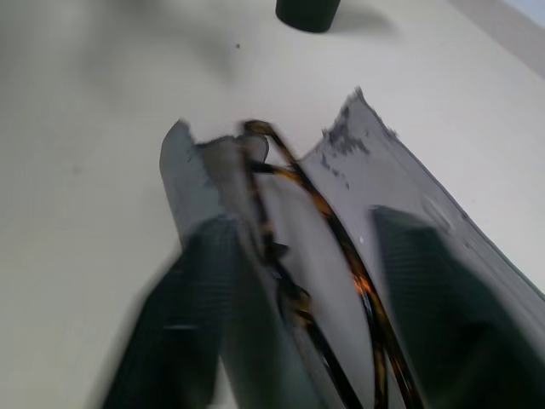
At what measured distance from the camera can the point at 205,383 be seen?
7.1cm

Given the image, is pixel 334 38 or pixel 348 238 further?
pixel 334 38

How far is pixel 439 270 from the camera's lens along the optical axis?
2.89 inches

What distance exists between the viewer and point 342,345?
0.139 meters

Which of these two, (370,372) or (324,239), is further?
(324,239)

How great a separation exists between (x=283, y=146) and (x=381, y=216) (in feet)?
0.405

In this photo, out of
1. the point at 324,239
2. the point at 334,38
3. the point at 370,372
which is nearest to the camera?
the point at 370,372

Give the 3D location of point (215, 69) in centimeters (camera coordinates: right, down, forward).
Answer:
(-4.1, -10.2, 25.4)

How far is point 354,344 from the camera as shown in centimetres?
14.0

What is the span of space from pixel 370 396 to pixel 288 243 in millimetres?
72

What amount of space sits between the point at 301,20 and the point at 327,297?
0.932 ft

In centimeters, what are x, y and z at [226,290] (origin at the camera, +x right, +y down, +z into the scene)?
(-1.1, 2.1, 8.3)

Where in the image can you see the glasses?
[352, 258]

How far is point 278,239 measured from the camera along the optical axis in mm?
163

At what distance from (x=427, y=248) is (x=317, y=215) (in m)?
0.100

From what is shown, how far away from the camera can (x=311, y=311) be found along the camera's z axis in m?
0.145

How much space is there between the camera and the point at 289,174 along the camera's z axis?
0.619 ft

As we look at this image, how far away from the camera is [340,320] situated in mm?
145
